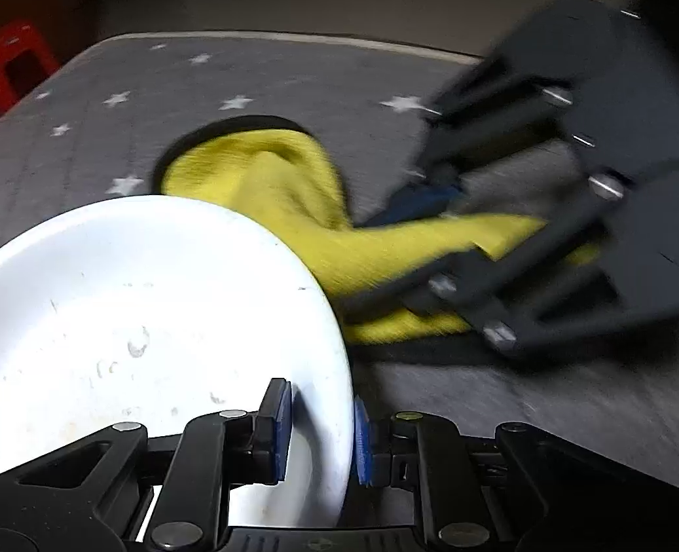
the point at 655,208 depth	12 cm
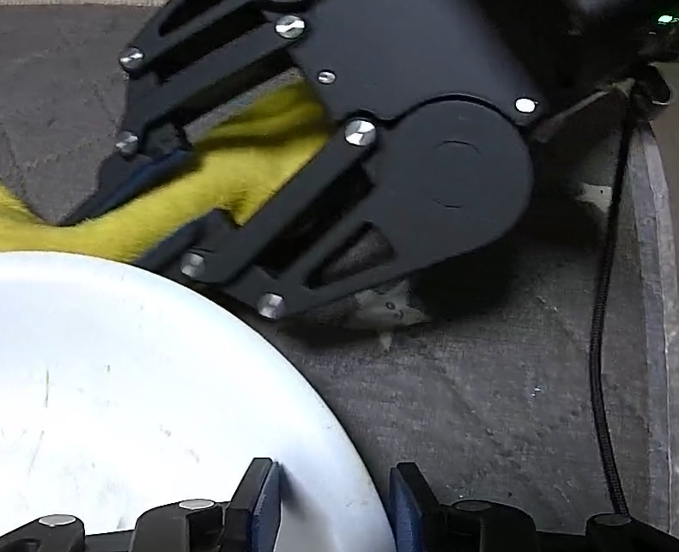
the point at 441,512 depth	11 cm
